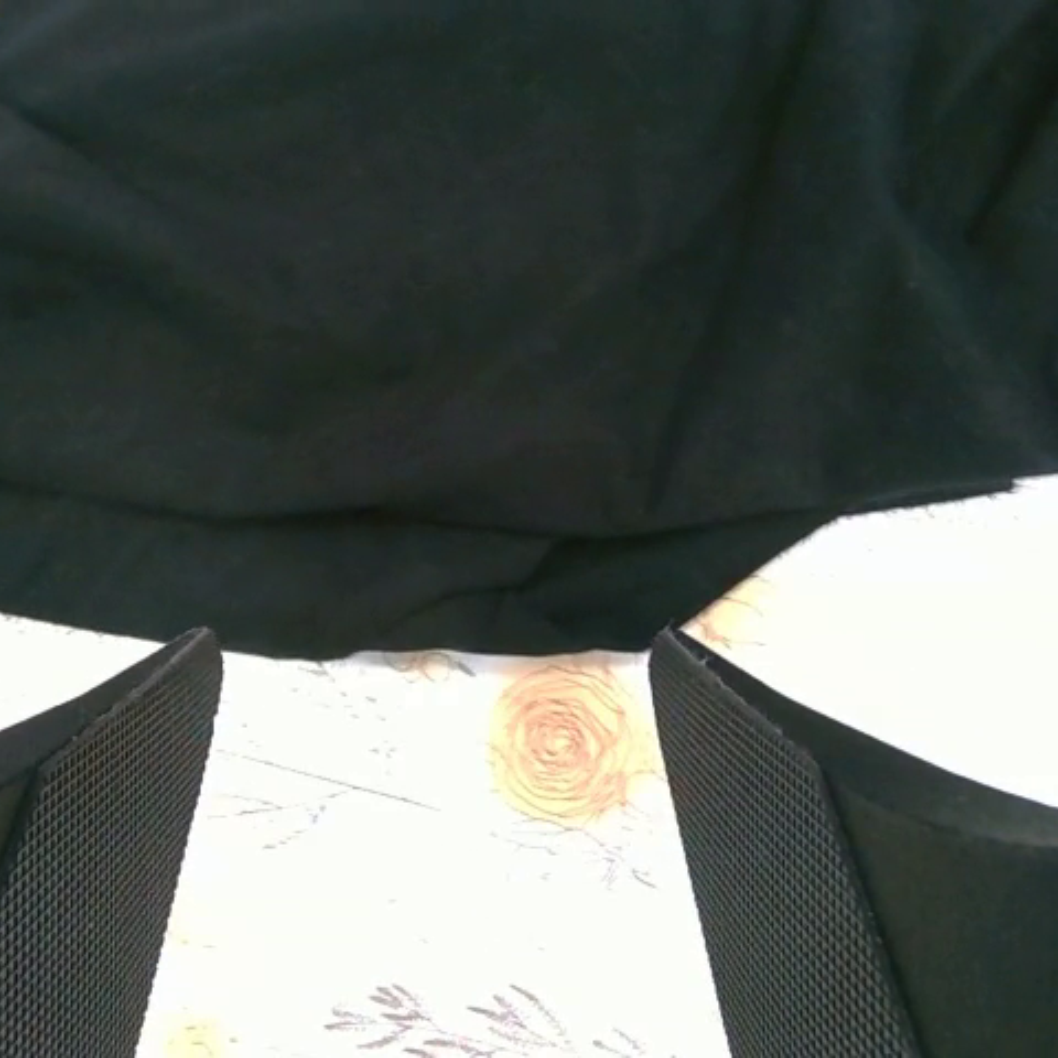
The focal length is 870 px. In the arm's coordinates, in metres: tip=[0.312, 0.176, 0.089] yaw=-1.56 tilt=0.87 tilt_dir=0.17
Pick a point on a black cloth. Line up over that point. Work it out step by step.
Black cloth: at (320, 329)
Going straight down, the gripper lands at: (494, 608)
Error right in the picture ≈ -0.045 m
Error up in the picture ≈ 0.073 m
Picture right, in the arm's axes = (cos(yaw), sin(yaw)) = (cos(-1.56), sin(-1.56)) = (0.011, -1.000)
Picture up, in the arm's axes = (-sin(yaw), cos(yaw)) = (1.000, 0.011)
Move = error right * picture right + error up * picture up = -0.045 * (0.011, -1.000) + 0.073 * (1.000, 0.011) = (0.073, 0.046) m
New position = tip + move = (0.312, 0.176) + (0.073, 0.046) = (0.385, 0.222) m
Distance to move = sqrt(0.073^2 + 0.046^2) = 0.086 m
Lined up to begin with (within 0.02 m)? 0.086 >= 0.02, so no
